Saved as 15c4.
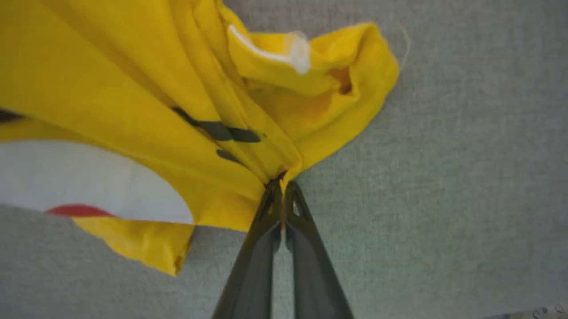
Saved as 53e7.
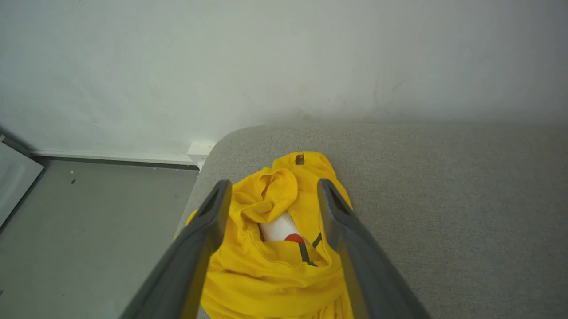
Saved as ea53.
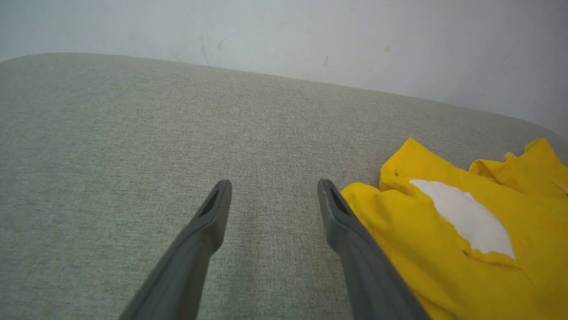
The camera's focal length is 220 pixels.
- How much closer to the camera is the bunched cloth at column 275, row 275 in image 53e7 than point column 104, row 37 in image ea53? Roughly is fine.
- 240 mm.
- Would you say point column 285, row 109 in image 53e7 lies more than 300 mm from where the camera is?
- Yes.
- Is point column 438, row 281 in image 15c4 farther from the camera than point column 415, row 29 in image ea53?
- No.
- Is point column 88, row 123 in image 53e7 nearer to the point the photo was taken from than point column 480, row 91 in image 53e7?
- No.
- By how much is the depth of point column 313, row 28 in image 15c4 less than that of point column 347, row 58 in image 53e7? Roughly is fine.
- 286 mm.
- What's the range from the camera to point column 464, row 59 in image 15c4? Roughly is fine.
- Approximately 91 mm.
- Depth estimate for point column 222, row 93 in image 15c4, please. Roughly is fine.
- Approximately 82 mm.
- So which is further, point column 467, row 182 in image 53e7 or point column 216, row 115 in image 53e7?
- Point column 216, row 115 in image 53e7.
